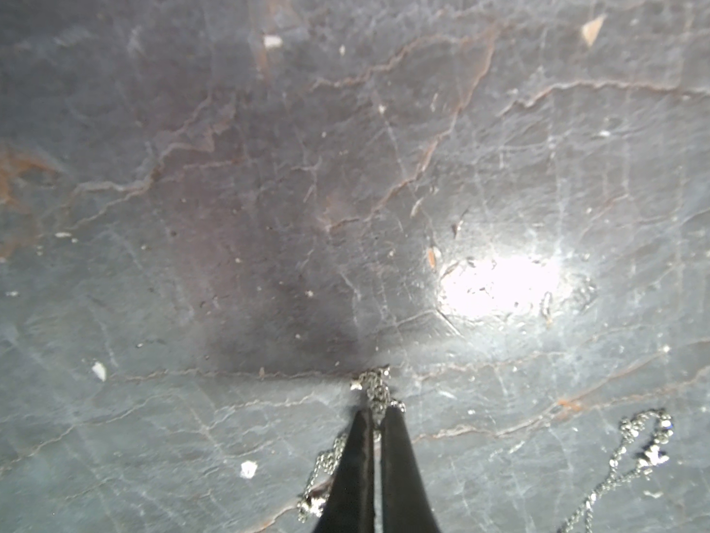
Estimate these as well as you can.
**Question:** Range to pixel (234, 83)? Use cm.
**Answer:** 7.8 centimeters

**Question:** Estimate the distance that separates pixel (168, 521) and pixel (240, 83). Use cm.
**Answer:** 15.2 centimeters

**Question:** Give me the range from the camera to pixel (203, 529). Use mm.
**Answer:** 139 millimeters

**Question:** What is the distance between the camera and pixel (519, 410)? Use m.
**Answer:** 0.115 meters

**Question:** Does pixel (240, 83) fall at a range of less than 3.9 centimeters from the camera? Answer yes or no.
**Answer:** no

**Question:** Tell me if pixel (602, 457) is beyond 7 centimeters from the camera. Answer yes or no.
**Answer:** yes

